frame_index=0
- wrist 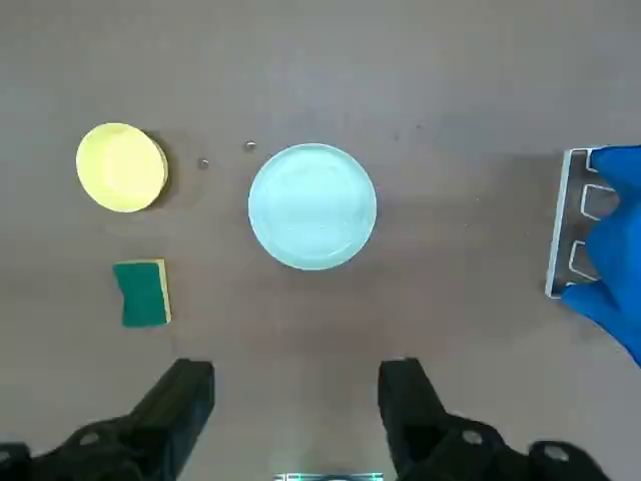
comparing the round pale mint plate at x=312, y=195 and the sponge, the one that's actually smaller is the sponge.
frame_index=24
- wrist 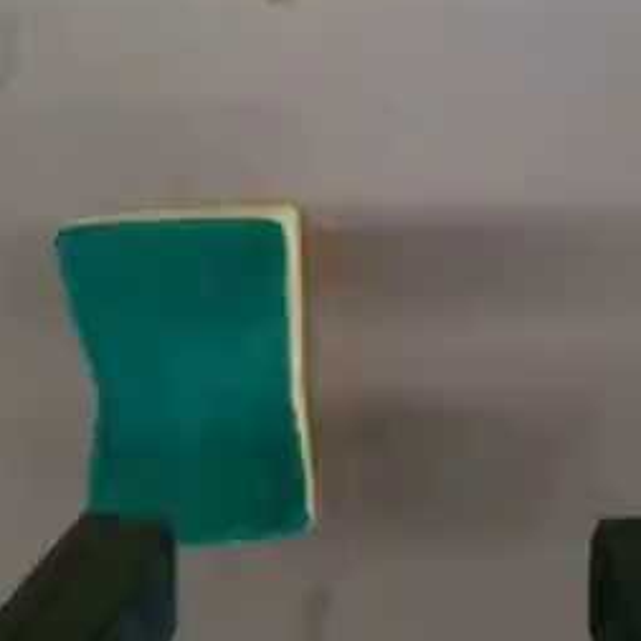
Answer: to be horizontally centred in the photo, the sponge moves right.
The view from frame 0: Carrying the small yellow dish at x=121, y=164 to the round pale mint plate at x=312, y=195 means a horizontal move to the right in the frame.
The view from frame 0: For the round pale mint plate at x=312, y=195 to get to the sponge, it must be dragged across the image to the left.
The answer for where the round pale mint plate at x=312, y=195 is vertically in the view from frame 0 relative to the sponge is up.
